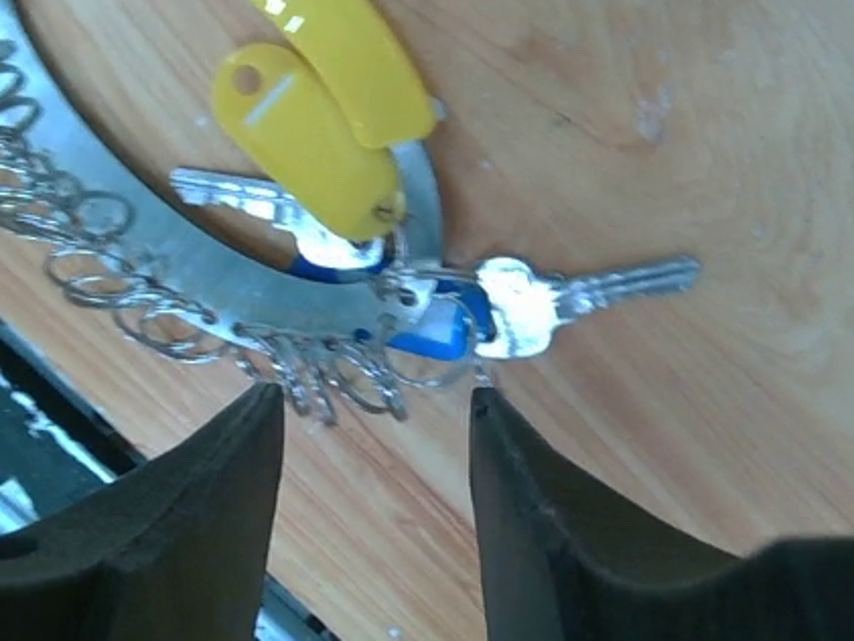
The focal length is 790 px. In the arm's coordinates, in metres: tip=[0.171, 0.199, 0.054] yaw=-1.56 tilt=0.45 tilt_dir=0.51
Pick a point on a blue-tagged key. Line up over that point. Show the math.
Blue-tagged key: at (443, 333)
Where the gripper would land: (416, 313)
Gap right in the image ≈ 0.006 m
Gap up in the image ≈ -0.005 m
Image right, in the arm's axes = (cos(yaw), sin(yaw)) = (cos(-1.56), sin(-1.56)) = (0.011, -1.000)
Image up, in the arm's axes = (-sin(yaw), cos(yaw)) = (1.000, 0.011)
Move = gap right * image right + gap up * image up = 0.006 * (0.011, -1.000) + (-0.005) * (1.000, 0.011) = (-0.005, -0.006) m
New position = tip + move = (0.171, 0.199) + (-0.005, -0.006) = (0.166, 0.193) m
Distance to move = sqrt((-0.005)^2 + (-0.006)^2) = 0.008 m
Lined up before the move (within 0.02 m)? 0.008 < 0.02, so yes
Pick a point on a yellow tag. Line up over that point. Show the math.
Yellow tag: at (272, 104)
Where the gripper would land: (416, 313)
Gap right in the image ≈ -0.032 m
Gap up in the image ≈ 0.046 m
Image right, in the arm's axes = (cos(yaw), sin(yaw)) = (cos(-1.56), sin(-1.56)) = (0.011, -1.000)
Image up, in the arm's axes = (-sin(yaw), cos(yaw)) = (1.000, 0.011)
Move = gap right * image right + gap up * image up = -0.032 * (0.011, -1.000) + 0.046 * (1.000, 0.011) = (0.046, 0.033) m
New position = tip + move = (0.171, 0.199) + (0.046, 0.033) = (0.217, 0.232) m
Distance to move = sqrt(0.046^2 + 0.033^2) = 0.057 m
Lined up before the move (within 0.02 m)? 0.057 >= 0.02, so no
